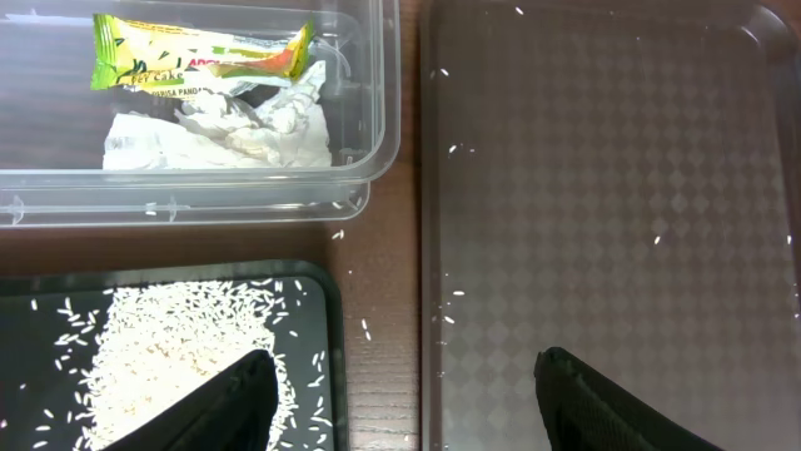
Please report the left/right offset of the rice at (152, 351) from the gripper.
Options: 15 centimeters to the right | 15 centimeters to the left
15 centimeters to the left

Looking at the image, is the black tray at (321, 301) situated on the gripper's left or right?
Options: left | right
left

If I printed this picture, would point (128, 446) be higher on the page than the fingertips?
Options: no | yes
no

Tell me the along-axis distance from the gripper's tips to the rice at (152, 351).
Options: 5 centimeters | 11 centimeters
11 centimeters

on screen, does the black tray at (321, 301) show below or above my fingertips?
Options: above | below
above

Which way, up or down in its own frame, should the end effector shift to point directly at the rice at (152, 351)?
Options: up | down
down

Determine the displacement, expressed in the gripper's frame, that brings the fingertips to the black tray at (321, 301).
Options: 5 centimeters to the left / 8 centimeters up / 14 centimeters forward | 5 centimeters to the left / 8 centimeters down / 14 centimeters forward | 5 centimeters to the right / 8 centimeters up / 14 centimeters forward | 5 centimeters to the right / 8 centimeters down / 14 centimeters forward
5 centimeters to the left / 8 centimeters down / 14 centimeters forward

